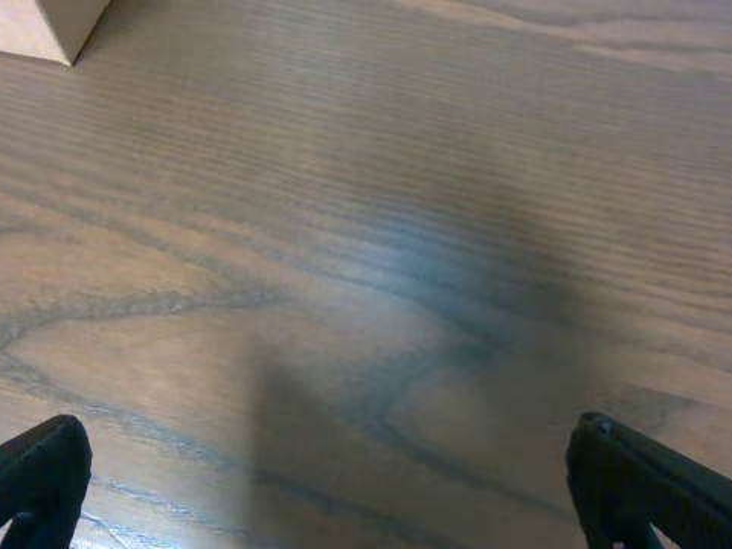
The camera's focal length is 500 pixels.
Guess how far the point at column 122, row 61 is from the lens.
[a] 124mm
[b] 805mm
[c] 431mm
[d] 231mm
[d]

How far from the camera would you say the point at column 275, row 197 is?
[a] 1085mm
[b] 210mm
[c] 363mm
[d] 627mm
[b]

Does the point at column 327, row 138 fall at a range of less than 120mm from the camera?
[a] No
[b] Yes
[a]

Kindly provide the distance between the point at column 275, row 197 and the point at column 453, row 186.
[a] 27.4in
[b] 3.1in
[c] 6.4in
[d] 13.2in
[b]

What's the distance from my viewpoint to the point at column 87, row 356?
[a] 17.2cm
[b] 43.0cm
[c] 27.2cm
[a]

